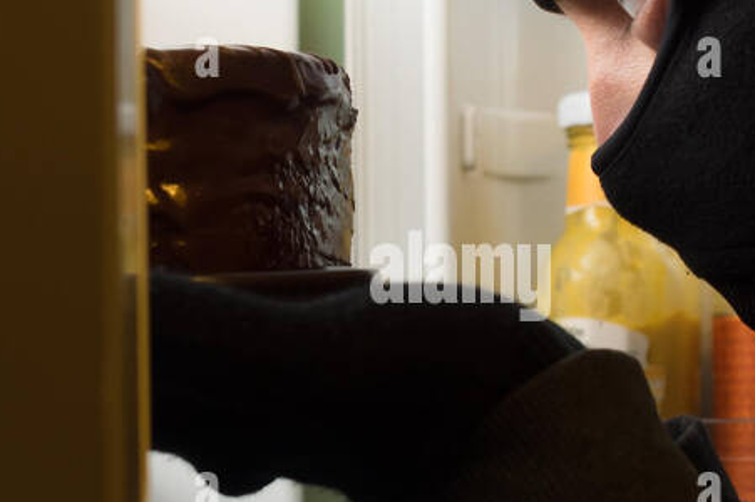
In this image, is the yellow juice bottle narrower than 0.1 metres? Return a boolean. true
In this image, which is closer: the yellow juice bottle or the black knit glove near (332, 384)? the black knit glove
